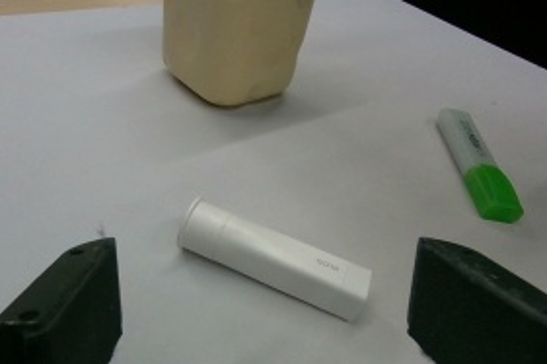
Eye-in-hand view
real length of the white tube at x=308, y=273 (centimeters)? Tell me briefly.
Best guess, 8.8 cm.

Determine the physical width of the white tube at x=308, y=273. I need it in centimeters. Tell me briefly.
2.3 cm

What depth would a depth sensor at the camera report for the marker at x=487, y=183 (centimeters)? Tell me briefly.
Roughly 27.0 cm.

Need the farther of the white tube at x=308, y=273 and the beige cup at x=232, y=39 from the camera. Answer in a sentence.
The beige cup is the more distant one.

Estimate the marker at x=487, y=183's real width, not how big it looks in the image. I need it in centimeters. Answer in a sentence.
It measures about 2.4 cm.

